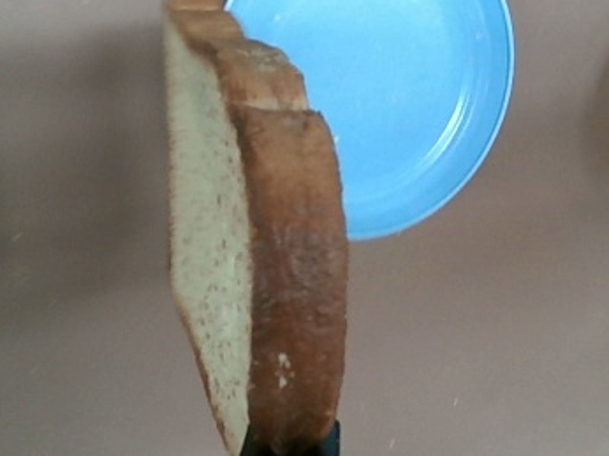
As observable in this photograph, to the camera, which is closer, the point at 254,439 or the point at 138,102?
the point at 254,439

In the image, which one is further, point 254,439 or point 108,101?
point 108,101

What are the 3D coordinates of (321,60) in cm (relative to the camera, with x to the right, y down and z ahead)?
(1.0, -10.0, 40.6)

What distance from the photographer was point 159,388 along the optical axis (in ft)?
1.48

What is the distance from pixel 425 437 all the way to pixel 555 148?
0.831 feet

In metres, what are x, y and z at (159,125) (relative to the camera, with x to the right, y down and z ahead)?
(-0.082, -0.058, 0.391)

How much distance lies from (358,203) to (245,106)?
309 millimetres

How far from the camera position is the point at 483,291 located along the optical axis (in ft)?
1.73

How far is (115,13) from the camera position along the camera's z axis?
361 millimetres

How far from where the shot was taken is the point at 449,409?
21.94 inches

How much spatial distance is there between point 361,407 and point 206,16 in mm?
384

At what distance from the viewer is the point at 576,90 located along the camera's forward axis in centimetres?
49.1

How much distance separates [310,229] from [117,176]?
11.39 inches

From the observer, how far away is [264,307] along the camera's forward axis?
0.13 m

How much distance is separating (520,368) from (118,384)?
1.077ft

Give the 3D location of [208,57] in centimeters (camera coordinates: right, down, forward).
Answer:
(-2.2, -3.9, 15.6)

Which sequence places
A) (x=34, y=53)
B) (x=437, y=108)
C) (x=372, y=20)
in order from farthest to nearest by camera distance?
(x=437, y=108), (x=372, y=20), (x=34, y=53)

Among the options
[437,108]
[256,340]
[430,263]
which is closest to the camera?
[256,340]

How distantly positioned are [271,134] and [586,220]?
47.5 centimetres

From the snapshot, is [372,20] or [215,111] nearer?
[215,111]

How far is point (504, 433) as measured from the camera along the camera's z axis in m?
0.59

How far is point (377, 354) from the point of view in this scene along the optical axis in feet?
1.67

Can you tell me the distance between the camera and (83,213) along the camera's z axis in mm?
393
